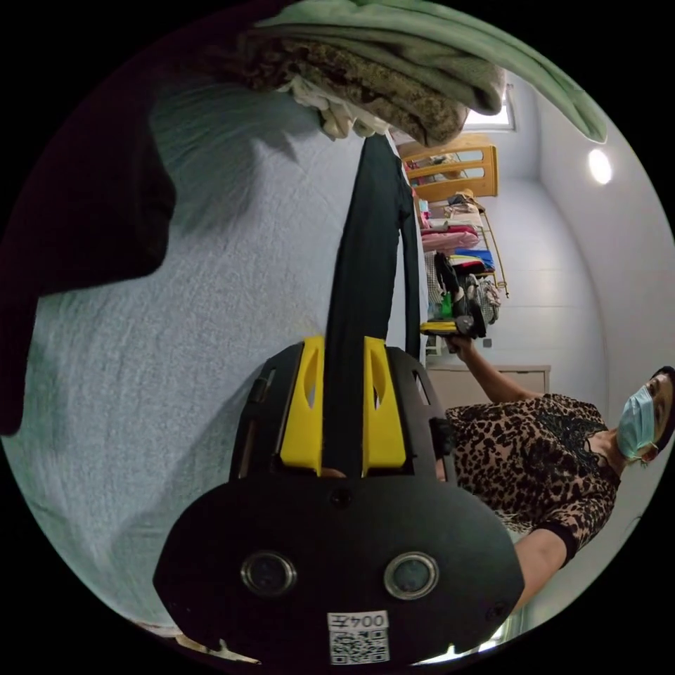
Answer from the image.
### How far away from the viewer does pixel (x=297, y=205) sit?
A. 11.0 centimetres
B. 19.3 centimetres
B.

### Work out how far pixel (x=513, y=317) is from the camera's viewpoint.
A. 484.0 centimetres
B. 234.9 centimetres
B.

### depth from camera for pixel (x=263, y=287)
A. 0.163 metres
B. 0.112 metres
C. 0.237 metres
A.

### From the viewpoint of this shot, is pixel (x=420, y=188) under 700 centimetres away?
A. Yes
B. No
A.

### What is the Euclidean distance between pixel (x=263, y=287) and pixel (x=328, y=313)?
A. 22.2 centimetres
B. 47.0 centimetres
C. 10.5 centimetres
C.

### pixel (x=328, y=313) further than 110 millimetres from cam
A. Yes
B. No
A.

